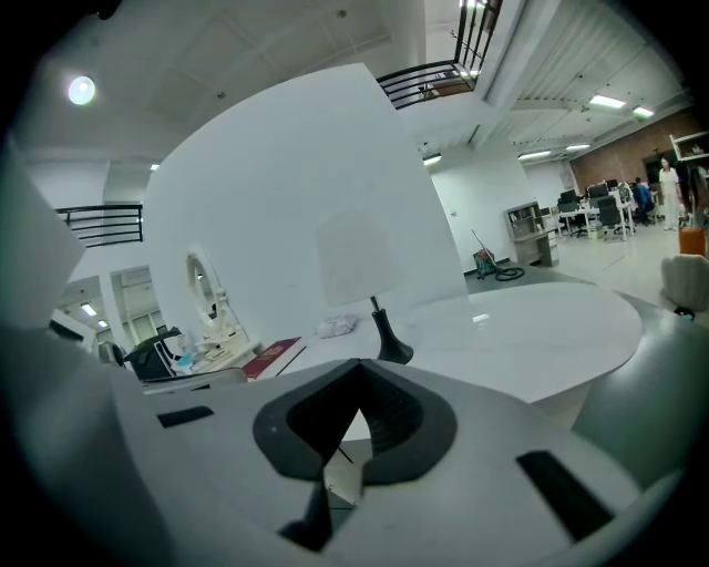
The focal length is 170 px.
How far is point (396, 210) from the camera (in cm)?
63.3
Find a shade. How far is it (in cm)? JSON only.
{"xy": [361, 260], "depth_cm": 30.4}
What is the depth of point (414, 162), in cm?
57.2
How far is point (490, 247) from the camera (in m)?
2.75
